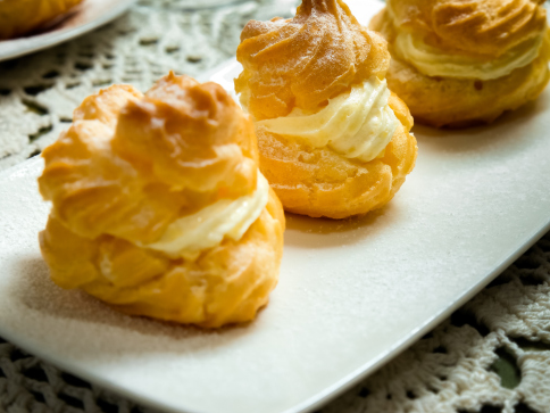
How far should the jaws open to grab the cream puff at (164, 206)? Reply in plain English.
Answer: That'd be about 6.5 cm.
From the image, estimate how long the cream filling at (464, 63) really is. Reply in plain English.
Answer: That's around 4.7 cm.
I'm curious how long the browned pastry top at (149, 159) is. Reply in plain English.
Answer: close to 5.8 cm
